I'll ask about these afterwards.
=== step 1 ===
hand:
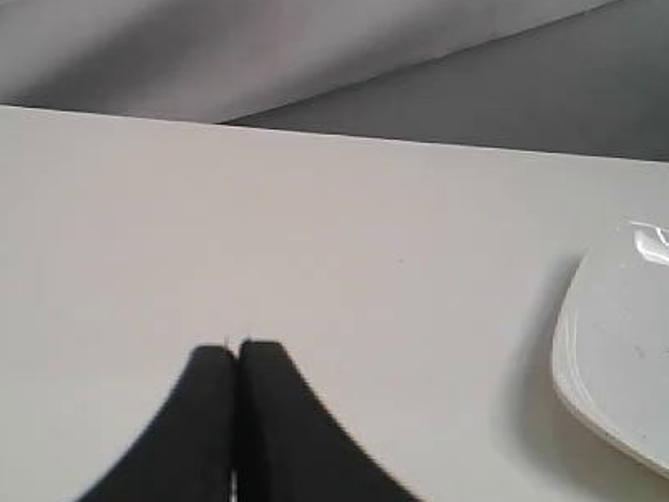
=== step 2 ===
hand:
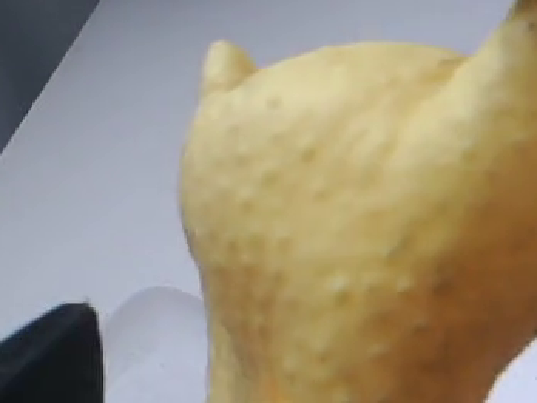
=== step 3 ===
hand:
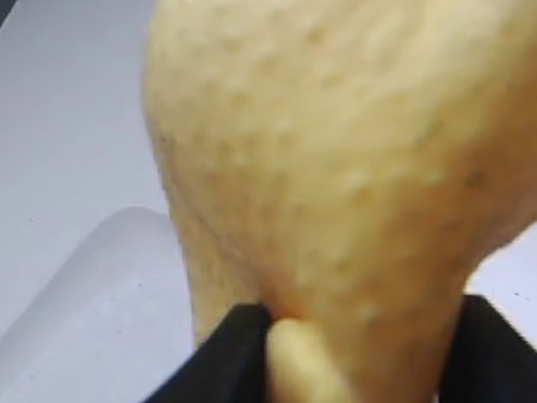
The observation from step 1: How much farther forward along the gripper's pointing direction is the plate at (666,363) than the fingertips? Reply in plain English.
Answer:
That'd be 29.5 cm.
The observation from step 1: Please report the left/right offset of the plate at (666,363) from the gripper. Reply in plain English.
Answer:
23.7 cm to the right or so.
